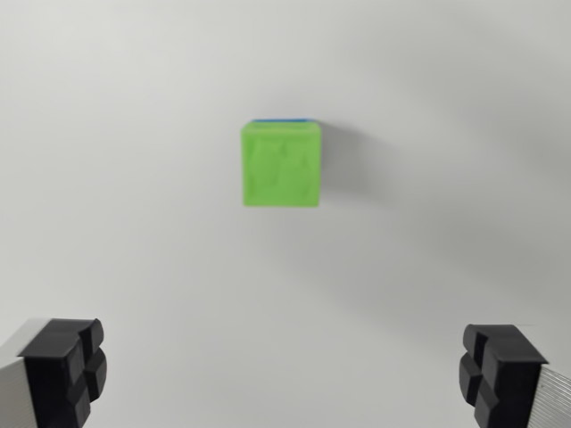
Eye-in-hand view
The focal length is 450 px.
- Distance of point (539, 135) from the lens, in inches? Round it.
- around 16 in
- Distance of point (156, 351) from the lens, in inches? Round it.
- around 18 in
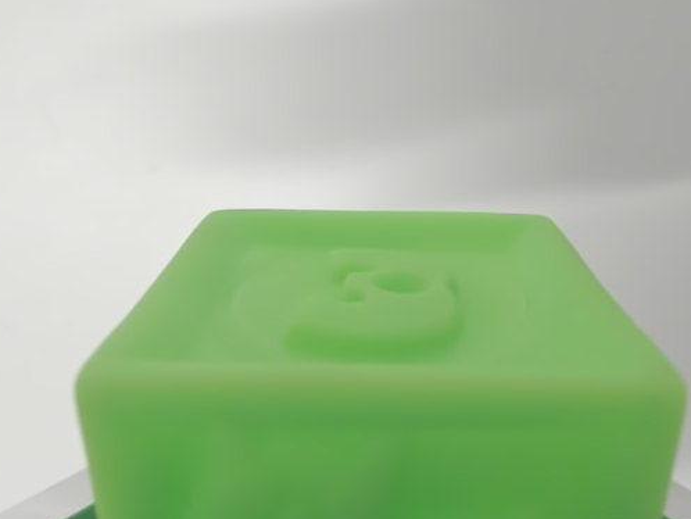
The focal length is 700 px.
- Distance of point (500, 28) from the lens, in inches? Round it.
- around 9 in
- Distance of point (82, 299) from the lens, in inches? Round it.
- around 10 in
